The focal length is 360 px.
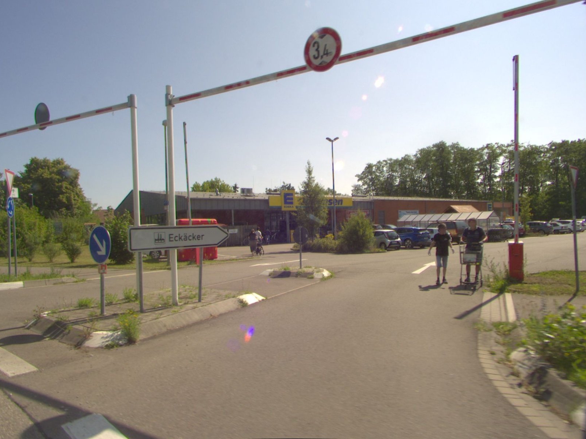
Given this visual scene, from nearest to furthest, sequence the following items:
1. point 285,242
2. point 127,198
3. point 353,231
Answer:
point 353,231, point 285,242, point 127,198

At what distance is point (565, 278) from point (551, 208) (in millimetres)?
84386

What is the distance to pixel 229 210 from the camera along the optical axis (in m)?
41.6

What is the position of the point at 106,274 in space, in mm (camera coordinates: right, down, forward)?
(-6555, 1859, 12570)

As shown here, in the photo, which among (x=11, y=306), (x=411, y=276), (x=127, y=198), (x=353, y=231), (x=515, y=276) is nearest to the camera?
(x=11, y=306)

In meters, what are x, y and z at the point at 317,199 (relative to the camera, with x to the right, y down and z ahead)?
(1.99, -1.58, 28.96)

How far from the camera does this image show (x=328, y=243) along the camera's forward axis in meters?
25.9

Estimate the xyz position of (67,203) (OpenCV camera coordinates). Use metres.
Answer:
(-31.58, -2.20, 50.27)

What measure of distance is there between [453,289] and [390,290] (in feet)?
5.42

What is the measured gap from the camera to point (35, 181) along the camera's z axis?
1935 inches

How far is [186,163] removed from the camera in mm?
15473

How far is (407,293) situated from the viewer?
856 centimetres

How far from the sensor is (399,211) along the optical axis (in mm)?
58116

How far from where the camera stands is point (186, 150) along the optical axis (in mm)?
15531

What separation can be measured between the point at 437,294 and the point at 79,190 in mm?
59701

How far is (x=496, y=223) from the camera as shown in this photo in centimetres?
3306

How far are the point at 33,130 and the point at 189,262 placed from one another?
9.87m

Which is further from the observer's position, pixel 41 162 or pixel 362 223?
pixel 41 162

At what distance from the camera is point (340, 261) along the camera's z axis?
1746 cm

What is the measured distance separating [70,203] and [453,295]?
5683cm

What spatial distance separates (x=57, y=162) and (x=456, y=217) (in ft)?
176

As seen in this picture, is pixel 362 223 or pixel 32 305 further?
pixel 362 223
